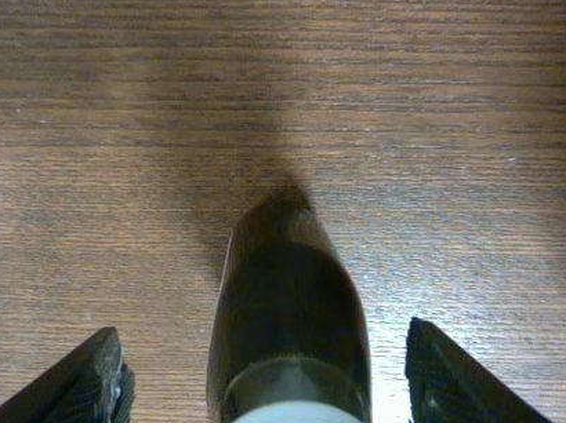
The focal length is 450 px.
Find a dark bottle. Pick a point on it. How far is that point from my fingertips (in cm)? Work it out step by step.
Where the fingertips would meet: pixel (244, 352), depth ≈ 9.5 cm
Dark bottle: pixel (287, 346), depth ≈ 7.6 cm
Ahead = object depth - fingertip depth = 7.6 - 9.5 = -1.9 cm
Right of the fingertips ≈ 0.7 cm
Down from the fingertips ≈ -0.8 cm
Straight-line distance = √(ahead² + right² + down²) = √((-1.9)² + 0.7² + (-0.8)²) = 2.2 cm
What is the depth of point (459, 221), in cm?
15.3
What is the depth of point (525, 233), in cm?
15.3
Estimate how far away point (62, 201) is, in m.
0.15
